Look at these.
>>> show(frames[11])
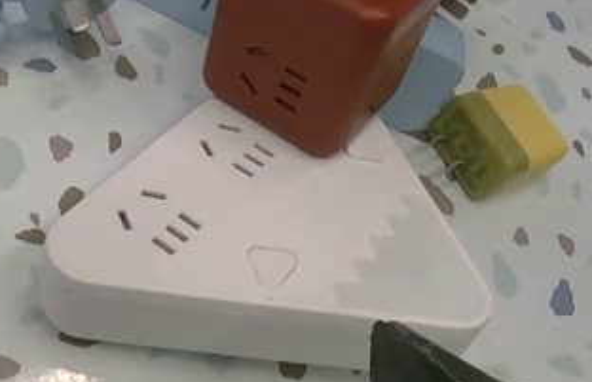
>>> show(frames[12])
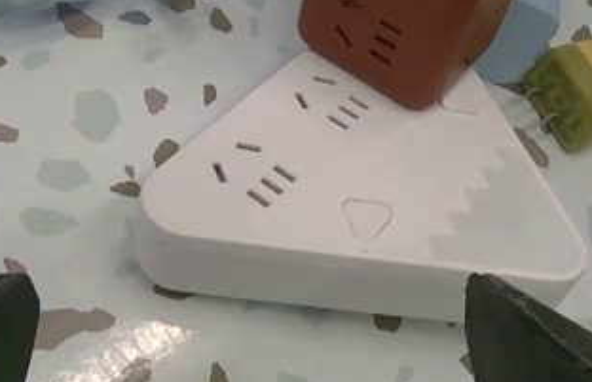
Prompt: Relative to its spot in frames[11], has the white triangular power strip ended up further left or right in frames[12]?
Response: right

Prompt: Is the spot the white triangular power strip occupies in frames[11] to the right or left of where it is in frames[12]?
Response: left

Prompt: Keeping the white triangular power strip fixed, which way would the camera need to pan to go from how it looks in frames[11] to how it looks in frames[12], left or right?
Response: left

